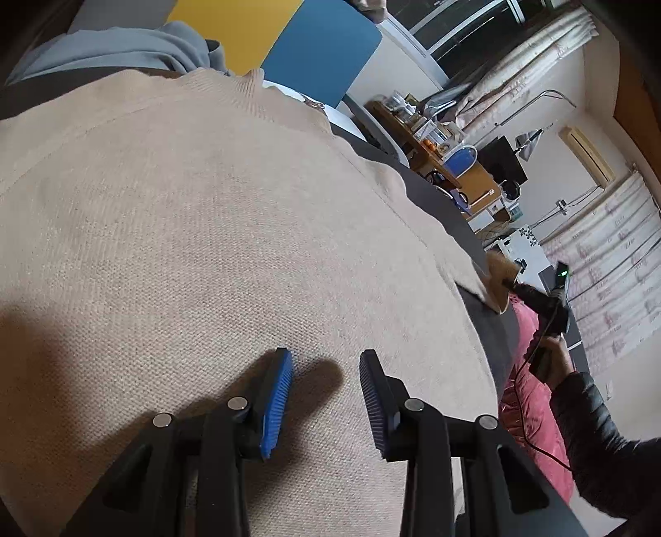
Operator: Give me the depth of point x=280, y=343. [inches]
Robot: 4.9
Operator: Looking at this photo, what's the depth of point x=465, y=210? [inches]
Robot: 66.6
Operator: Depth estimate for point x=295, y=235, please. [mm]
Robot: 170
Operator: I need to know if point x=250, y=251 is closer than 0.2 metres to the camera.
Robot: yes
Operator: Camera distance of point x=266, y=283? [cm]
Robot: 14.0
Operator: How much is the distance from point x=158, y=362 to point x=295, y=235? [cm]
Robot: 11.8
